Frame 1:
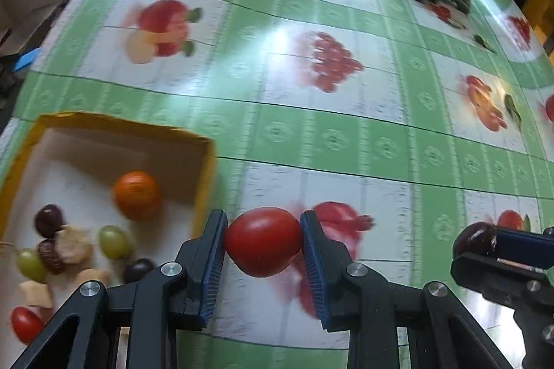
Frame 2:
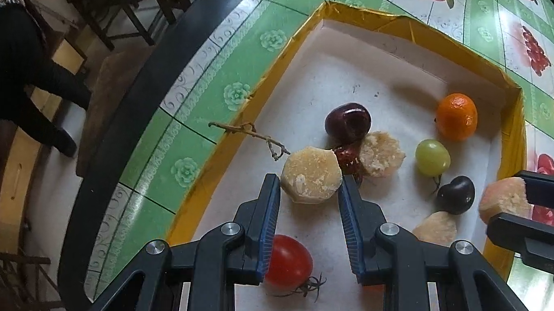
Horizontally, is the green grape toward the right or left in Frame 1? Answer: left
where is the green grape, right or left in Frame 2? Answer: right
